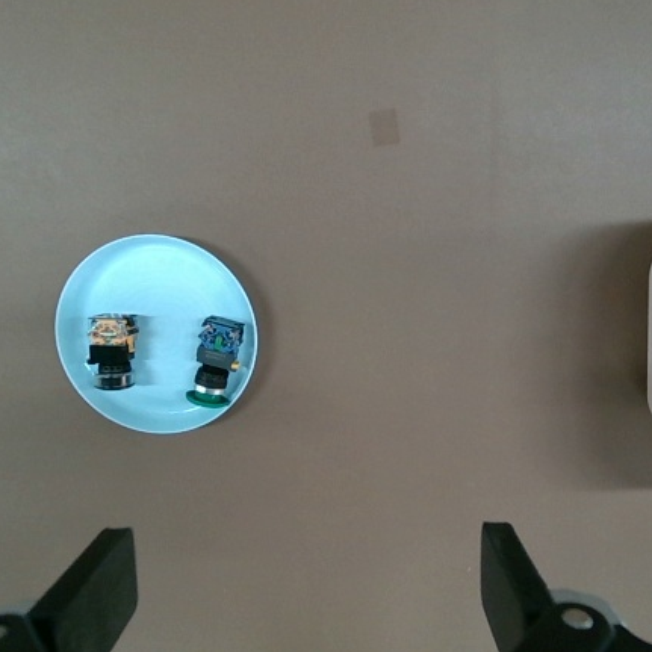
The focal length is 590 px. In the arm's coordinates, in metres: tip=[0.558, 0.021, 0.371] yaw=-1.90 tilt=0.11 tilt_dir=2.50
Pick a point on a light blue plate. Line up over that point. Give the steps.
Light blue plate: at (158, 279)
Where the gripper would land: (352, 305)
Offset right in the picture ≈ -0.178 m
Offset up in the picture ≈ 0.028 m
Picture right, in the arm's axes = (cos(yaw), sin(yaw)) = (cos(-1.90), sin(-1.90)) = (-0.323, -0.946)
Picture up, in the arm's axes = (-sin(yaw), cos(yaw)) = (0.946, -0.323)
Move = offset right × picture right + offset up × picture up = -0.178 × (-0.323, -0.946) + 0.028 × (0.946, -0.323) = (0.084, 0.159) m
Target = tip + move = (0.558, 0.021) + (0.084, 0.159) = (0.642, 0.180) m
Length of the move = √(0.084² + 0.159²) = 0.180 m
Lined up before the move (within 0.02 m)? 0.180 ≥ 0.02, so no
